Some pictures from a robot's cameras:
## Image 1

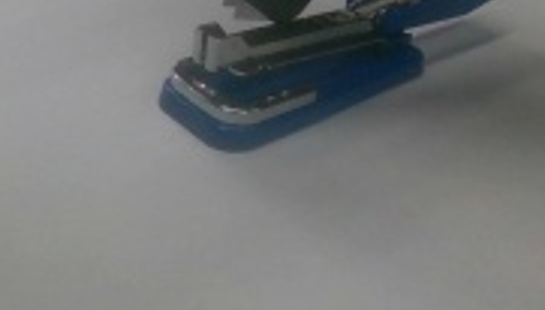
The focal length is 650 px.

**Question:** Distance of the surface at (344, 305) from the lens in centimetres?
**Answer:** 20.6 centimeters.

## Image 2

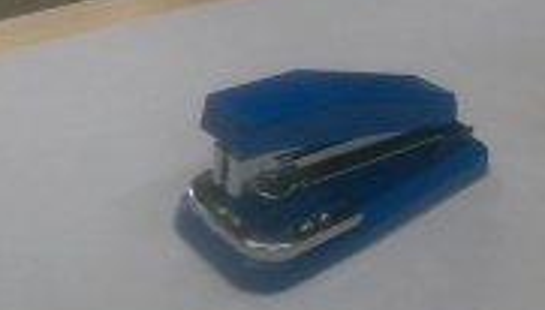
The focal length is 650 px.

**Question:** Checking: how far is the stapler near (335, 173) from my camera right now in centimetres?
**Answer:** 24.0 centimeters.

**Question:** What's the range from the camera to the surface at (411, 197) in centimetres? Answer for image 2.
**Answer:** 25.8 centimeters.

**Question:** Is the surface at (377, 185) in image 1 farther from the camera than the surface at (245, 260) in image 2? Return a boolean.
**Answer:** True

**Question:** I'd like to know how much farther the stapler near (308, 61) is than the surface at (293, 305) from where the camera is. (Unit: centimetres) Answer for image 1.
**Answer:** 9.6 centimeters.

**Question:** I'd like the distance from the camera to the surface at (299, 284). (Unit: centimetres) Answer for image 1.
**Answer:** 21.1 centimeters.

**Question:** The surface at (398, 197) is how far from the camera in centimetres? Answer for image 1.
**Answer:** 25.8 centimeters.

